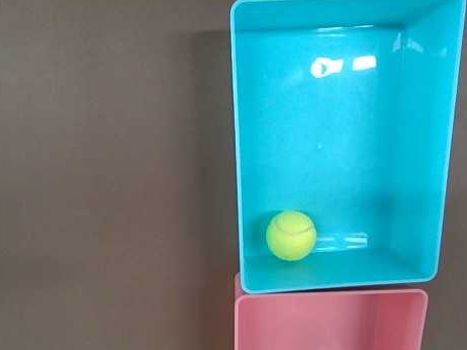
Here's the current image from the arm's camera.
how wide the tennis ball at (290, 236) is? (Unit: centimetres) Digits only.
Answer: 6.4
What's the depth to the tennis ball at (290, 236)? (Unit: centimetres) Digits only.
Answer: 50.1
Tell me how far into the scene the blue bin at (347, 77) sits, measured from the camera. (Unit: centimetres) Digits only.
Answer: 50.1
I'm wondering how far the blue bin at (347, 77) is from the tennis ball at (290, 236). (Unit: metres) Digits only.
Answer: 0.217
